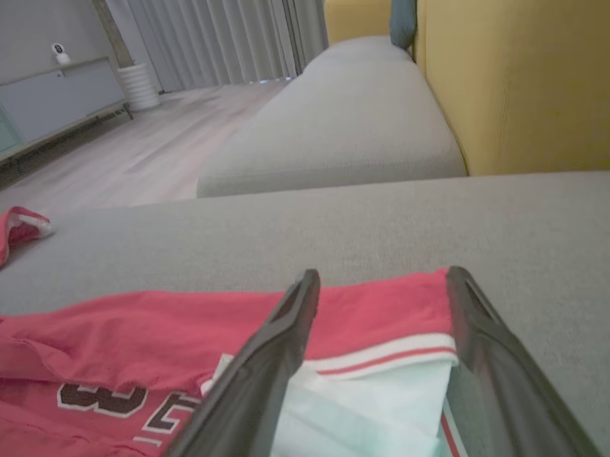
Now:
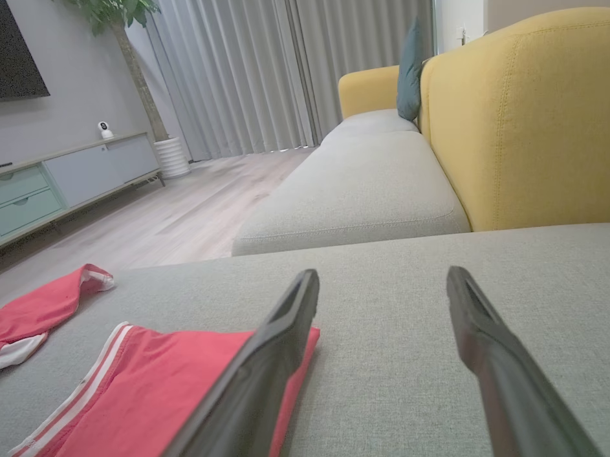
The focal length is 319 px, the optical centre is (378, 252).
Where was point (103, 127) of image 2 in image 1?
[58, 50]
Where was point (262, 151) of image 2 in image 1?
[240, 82]
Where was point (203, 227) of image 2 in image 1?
[175, 166]
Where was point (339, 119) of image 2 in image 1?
[324, 47]
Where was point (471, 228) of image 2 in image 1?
[467, 171]
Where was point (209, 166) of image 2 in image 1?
[182, 98]
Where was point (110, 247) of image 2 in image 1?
[75, 187]
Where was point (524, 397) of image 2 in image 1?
on the gripper
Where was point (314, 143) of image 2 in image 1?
[297, 73]
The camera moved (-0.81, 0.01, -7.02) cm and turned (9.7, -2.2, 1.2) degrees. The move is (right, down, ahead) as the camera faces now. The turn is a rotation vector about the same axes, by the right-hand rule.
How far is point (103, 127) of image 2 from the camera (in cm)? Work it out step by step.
Same point in image 1: (58, 50)
Lens distortion: too large to triangulate
Depth ≈ 267.2 cm
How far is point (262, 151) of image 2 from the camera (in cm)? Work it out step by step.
Same point in image 1: (240, 82)
Lens distortion: small
With the camera's turn undone = (240, 82) rotated by (-9.7, 2.2, -1.2) degrees = (261, 151)
Shift in x = 261 - 262 = -1 px, too small to triangulate
Depth ≈ 387.5 cm
